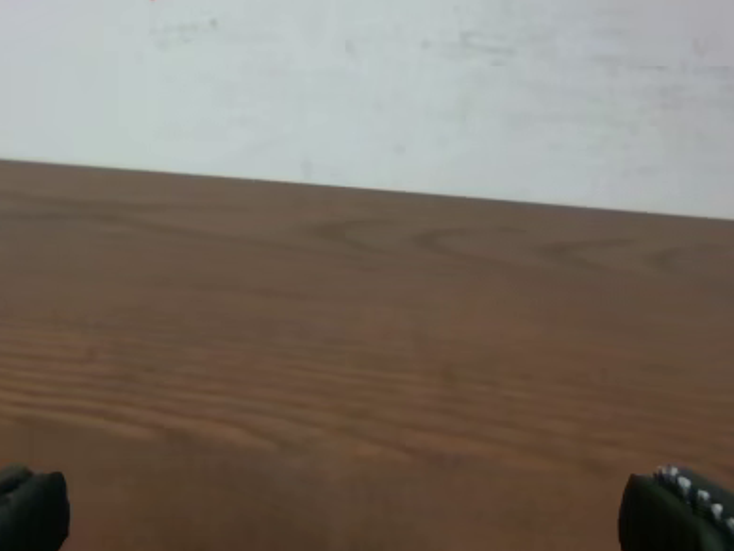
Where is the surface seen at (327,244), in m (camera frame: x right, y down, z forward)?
(-0.033, -0.025, 0.509)

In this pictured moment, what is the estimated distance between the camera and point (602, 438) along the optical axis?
0.344 meters

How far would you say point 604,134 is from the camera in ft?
1.919

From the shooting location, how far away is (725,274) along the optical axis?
52.6cm

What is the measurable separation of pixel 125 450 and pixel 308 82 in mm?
375

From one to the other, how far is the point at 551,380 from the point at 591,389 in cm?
2.4

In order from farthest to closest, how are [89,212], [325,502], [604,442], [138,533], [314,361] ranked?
[89,212] → [314,361] → [604,442] → [325,502] → [138,533]

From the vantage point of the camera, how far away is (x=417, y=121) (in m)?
0.580

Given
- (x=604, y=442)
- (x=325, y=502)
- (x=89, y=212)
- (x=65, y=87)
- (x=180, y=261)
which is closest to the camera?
(x=325, y=502)

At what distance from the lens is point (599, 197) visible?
2.024 ft

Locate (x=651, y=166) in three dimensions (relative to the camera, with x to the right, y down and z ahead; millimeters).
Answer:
(275, -105, 601)

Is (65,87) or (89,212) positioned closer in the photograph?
(89,212)

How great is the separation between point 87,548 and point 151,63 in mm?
437

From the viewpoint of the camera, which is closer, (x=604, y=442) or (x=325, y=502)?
(x=325, y=502)

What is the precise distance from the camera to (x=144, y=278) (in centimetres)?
44.3

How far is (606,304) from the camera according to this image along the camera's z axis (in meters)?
0.467

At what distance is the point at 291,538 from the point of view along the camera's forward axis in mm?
273

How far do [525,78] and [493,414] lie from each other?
0.336 meters

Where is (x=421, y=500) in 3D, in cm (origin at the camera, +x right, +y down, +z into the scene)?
(2.6, 11.0, 29.7)

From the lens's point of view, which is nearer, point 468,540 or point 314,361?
point 468,540

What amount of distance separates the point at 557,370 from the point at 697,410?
0.083 m

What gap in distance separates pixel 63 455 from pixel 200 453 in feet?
0.222

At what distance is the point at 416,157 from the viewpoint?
0.597 m
